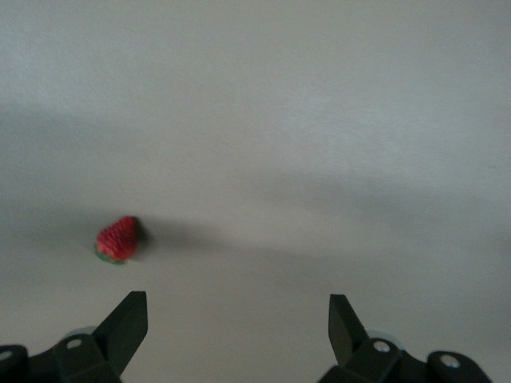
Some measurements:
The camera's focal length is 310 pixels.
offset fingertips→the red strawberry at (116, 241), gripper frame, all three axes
Head 9.8 centimeters to the left, 2.1 centimeters up and 7.2 centimeters forward.

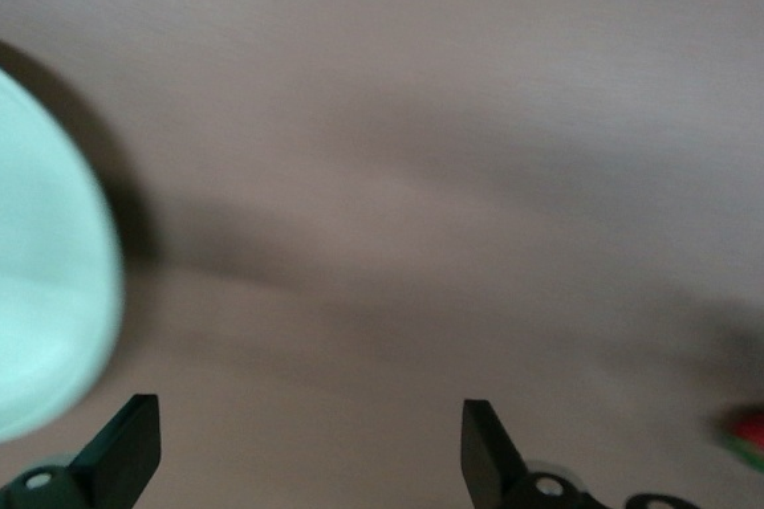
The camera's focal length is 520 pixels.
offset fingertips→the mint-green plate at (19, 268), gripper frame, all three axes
Head 14.1 centimeters to the left, 4.0 centimeters up and 7.6 centimeters forward.

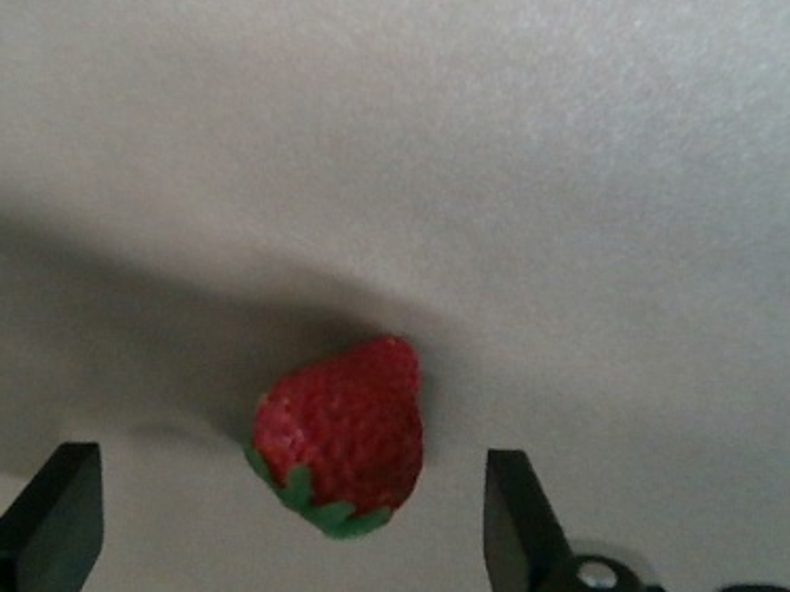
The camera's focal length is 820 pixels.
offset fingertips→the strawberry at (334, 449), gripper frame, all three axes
Head 0.9 centimeters to the right, 2.2 centimeters up and 2.4 centimeters back.

